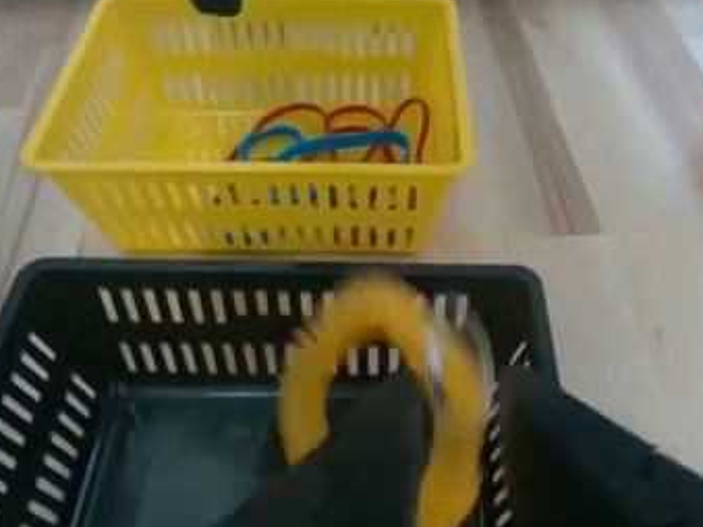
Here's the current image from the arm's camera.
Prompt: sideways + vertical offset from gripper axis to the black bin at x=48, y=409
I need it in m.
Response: Left: 0.117 m / down: 0.049 m

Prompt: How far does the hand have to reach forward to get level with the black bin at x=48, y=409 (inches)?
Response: 3.1 in

